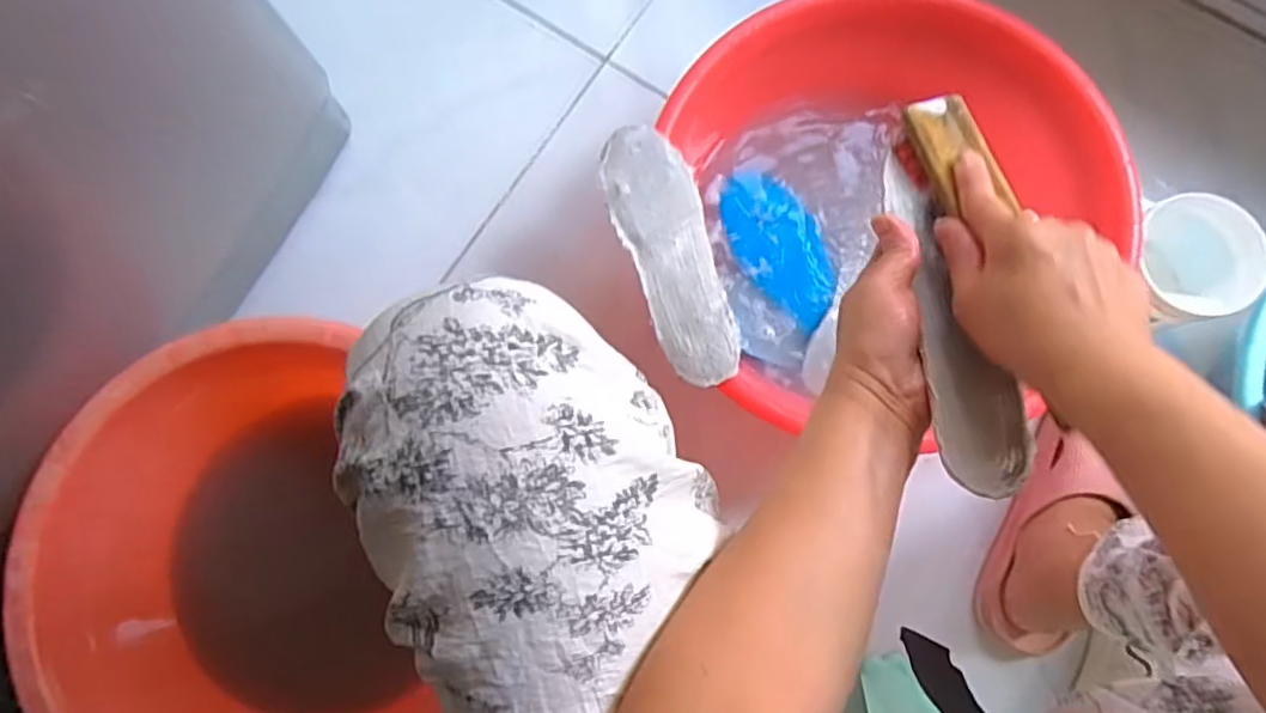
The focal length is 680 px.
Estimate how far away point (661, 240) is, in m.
0.58
